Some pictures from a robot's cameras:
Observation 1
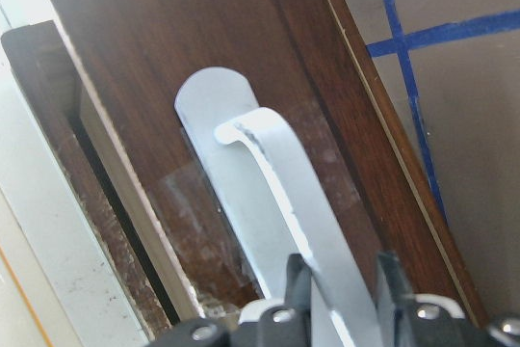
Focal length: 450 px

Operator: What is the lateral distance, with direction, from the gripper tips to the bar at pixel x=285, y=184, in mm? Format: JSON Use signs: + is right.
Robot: {"right_mm": -19}
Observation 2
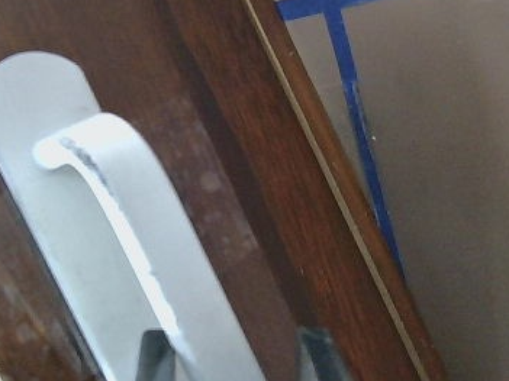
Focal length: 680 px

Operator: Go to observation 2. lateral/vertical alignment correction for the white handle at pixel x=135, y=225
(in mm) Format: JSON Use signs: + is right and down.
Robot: {"right_mm": -22, "down_mm": -36}
